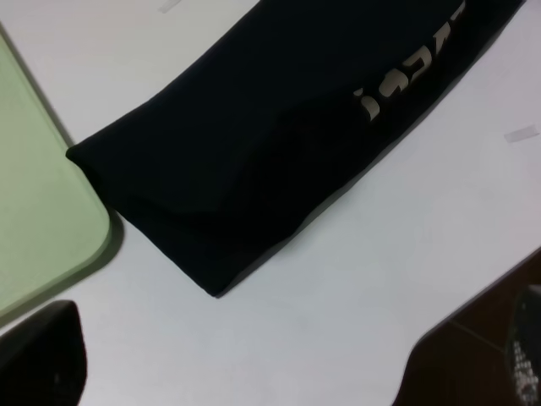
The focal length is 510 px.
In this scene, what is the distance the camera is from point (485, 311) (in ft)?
1.171

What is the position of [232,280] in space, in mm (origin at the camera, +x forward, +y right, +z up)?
(378, -27, -59)

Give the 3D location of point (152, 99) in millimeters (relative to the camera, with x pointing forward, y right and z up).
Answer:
(453, -103, 88)

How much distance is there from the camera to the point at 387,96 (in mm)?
434

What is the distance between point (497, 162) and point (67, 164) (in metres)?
0.357

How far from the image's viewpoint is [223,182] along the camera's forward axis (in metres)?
0.398

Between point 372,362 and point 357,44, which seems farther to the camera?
point 357,44

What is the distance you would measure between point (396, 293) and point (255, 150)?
0.154 metres

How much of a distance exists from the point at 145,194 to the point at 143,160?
33mm

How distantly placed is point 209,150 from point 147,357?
16.4 centimetres

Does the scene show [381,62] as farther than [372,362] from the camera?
Yes

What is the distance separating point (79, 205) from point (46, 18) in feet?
0.827

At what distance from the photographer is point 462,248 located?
0.384 meters

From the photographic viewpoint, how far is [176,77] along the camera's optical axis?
0.492 metres

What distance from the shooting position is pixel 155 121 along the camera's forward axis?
1.439 feet

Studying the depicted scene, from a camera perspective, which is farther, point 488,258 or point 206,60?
point 206,60

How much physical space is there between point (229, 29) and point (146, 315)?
0.301 metres

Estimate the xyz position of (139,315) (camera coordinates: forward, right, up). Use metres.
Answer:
(0.372, -0.094, -0.083)

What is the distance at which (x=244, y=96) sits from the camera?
44.0cm

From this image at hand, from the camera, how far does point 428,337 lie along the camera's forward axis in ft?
1.155

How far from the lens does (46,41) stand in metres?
0.530
